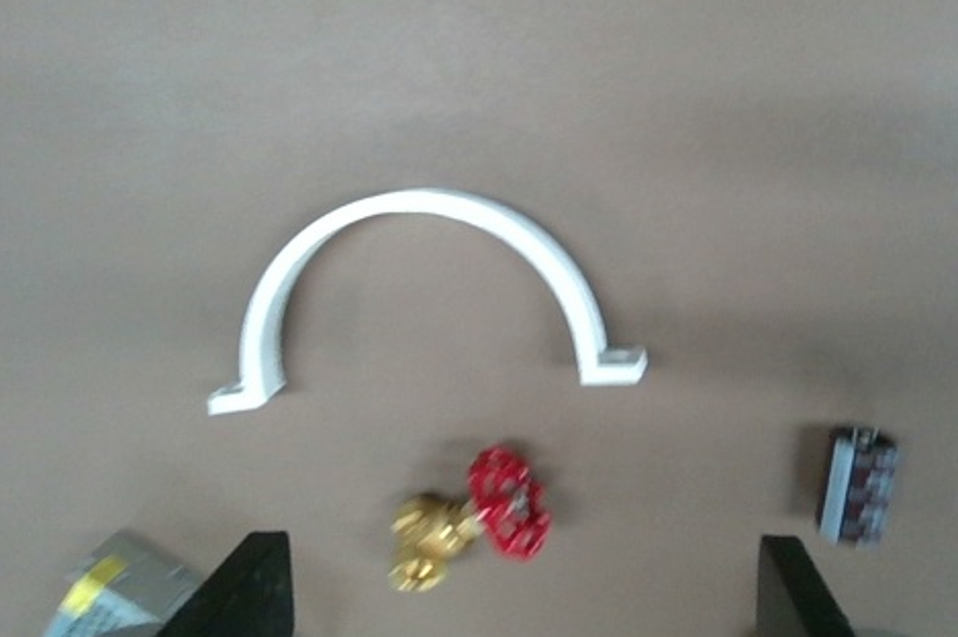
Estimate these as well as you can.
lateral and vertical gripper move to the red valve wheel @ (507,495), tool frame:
Left 19 mm, then down 49 mm.
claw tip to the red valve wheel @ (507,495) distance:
188 mm.
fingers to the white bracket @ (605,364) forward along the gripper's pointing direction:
186 mm.
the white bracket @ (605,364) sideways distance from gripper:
Right 24 mm.
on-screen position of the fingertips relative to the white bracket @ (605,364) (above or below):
Below.
